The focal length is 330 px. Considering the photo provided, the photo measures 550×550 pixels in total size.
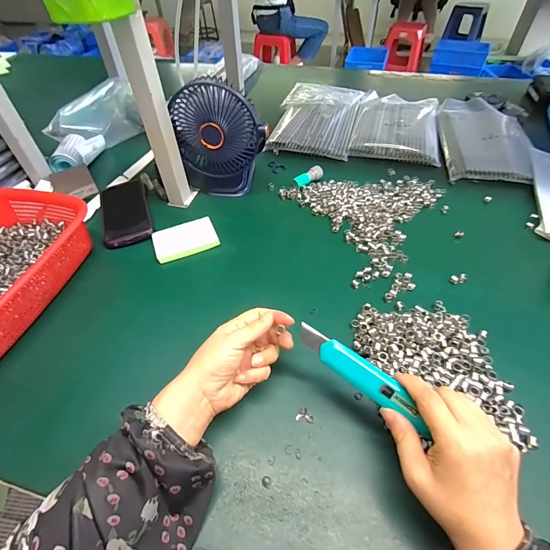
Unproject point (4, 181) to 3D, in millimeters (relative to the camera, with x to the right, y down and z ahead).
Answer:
(-508, -176, 612)

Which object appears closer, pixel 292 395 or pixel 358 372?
pixel 358 372

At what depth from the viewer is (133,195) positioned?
1.955ft

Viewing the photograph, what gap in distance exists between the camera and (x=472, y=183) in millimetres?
620

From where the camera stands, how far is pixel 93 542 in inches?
9.26

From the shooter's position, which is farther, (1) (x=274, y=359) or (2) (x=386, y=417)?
(1) (x=274, y=359)

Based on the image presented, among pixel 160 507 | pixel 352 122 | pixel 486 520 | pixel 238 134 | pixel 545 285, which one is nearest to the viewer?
pixel 486 520

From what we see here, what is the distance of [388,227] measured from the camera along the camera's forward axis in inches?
20.60

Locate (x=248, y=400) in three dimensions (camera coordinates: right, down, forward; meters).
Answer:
(-0.029, 0.136, 0.354)

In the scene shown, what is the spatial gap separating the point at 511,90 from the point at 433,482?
3.685 feet

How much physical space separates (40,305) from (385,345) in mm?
439

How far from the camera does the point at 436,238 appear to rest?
528 millimetres

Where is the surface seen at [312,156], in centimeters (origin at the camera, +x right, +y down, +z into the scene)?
(7.9, -25.1, 69.2)

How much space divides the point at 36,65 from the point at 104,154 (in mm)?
972

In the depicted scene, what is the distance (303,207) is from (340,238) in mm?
99

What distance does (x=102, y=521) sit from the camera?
0.239 meters

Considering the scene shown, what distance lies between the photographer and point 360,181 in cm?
62.2

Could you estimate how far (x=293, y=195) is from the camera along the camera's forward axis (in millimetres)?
597

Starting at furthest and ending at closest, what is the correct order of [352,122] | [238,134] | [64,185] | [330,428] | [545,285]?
[352,122]
[64,185]
[238,134]
[545,285]
[330,428]

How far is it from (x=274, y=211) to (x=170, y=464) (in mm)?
418

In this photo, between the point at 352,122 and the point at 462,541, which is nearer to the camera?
the point at 462,541

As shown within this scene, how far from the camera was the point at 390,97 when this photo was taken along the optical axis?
87.3 centimetres

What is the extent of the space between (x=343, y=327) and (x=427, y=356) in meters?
0.100
